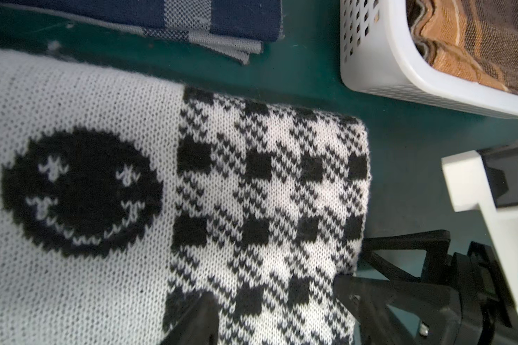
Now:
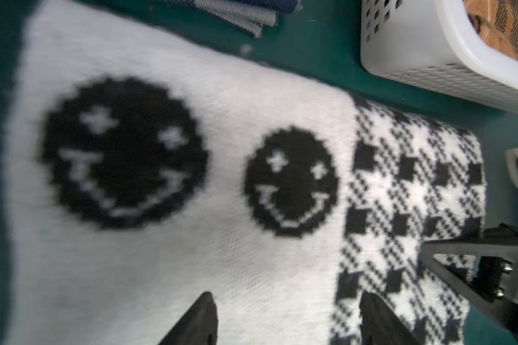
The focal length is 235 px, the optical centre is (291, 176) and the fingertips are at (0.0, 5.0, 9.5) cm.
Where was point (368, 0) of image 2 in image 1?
[344, 26]
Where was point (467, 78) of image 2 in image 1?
[427, 95]
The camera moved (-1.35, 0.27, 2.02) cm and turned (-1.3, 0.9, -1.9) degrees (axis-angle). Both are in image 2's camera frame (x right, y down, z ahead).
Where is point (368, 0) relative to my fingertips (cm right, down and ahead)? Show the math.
In image 1: (344, 26)
Lens distortion: small
Without the rotation = (344, 26) rotated by (1.3, -0.9, 1.9) degrees = (346, 21)
Disparity in x = 346 - 368 = -22 px
Pixels from centre = 346 - 291 = 55 px
Depth = (focal length * move right - pixels from centre * move ahead) / disparity = (235 * (-1.35) - 55 * 2.02) / (-22) = (-317.25 - 111.1) / (-22) = -428.35 / (-22) = 19.5 cm
Right of the camera: about 6.4 cm
Down from the camera: about -13.7 cm
Offset = (right, down, depth) - fingertips = (6.4, -13.7, 19.5) - (0.0, 5.0, 9.5) = (6.4, -18.7, 10.0) cm
If I closed now, would that point be between the fingertips? no
